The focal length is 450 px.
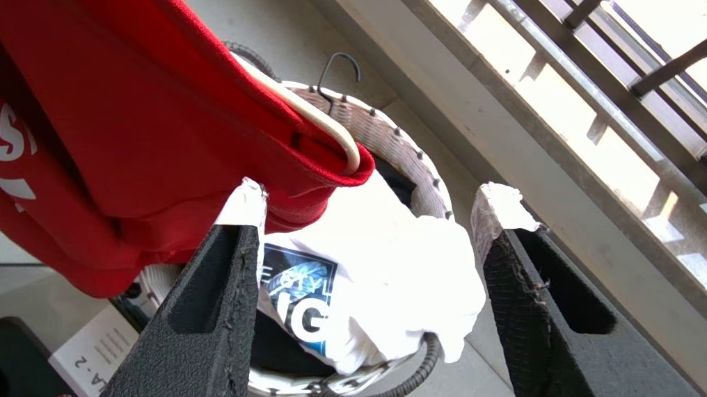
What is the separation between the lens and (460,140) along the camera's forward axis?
884mm

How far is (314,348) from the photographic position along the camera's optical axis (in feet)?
1.540

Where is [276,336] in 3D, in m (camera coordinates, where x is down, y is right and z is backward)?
(0.157, -0.088, -0.505)

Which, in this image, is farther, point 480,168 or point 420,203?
point 480,168

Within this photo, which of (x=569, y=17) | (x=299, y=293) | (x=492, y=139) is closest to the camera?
(x=299, y=293)

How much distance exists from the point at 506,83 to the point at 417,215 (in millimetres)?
248

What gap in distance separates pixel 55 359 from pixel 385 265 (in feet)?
1.377

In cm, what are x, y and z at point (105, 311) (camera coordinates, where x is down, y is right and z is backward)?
(14.3, -31.3, -54.9)

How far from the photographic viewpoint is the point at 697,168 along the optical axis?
620mm

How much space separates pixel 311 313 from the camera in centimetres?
48.3

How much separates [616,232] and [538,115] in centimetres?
22.9

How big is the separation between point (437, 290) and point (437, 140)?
0.510m

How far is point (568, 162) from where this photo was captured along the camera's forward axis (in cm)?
67.4

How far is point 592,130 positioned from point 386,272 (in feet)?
1.307

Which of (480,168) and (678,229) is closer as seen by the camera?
(678,229)

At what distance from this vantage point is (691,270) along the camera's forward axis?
638 millimetres

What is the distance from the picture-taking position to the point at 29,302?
0.538 metres

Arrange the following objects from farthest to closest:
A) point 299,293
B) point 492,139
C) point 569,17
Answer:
point 492,139
point 569,17
point 299,293

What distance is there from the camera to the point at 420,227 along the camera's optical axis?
0.519m

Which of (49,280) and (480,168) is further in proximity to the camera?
(480,168)

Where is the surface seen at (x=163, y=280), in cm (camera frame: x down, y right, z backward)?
(9.4, -21.8, -50.6)

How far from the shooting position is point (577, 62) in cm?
65.6

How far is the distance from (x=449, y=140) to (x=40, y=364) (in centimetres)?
76.3
